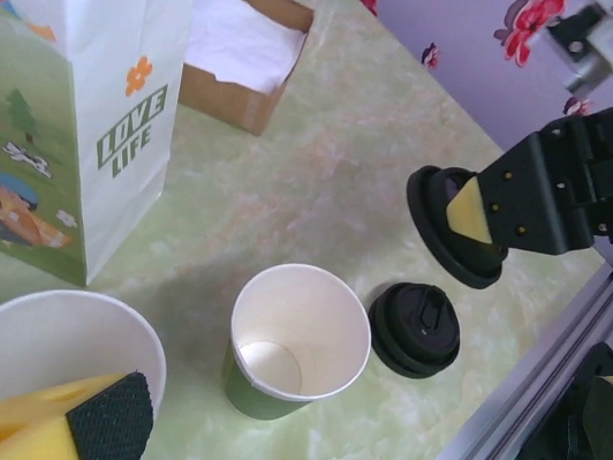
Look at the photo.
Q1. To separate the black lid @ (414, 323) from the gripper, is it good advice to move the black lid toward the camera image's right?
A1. yes

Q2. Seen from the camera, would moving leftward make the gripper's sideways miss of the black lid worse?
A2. yes

